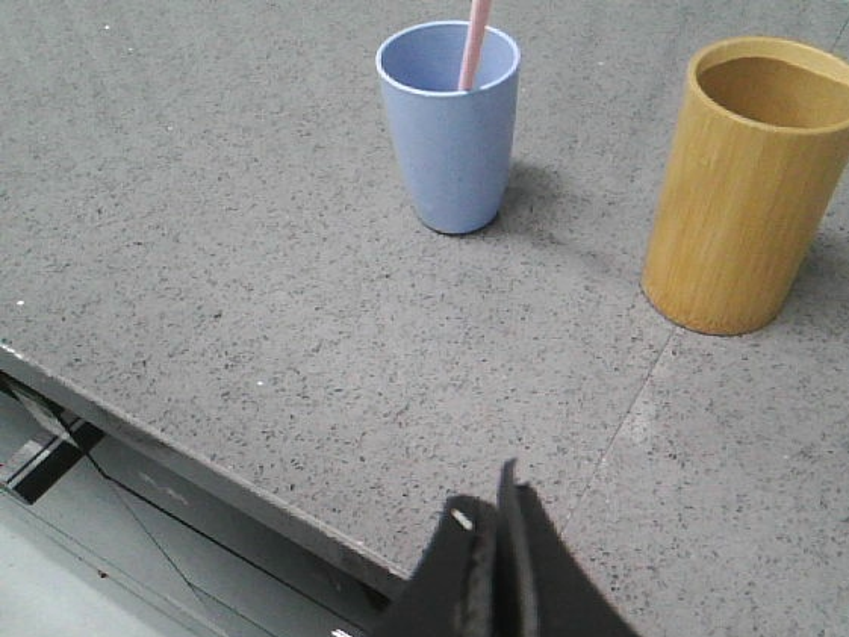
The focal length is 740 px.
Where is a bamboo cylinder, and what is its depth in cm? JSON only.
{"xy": [775, 109], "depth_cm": 38.1}
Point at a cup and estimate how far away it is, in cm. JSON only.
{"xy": [451, 135], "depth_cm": 40.2}
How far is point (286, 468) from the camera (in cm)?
36.3
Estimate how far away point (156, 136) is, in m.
0.548
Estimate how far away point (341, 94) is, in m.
0.583
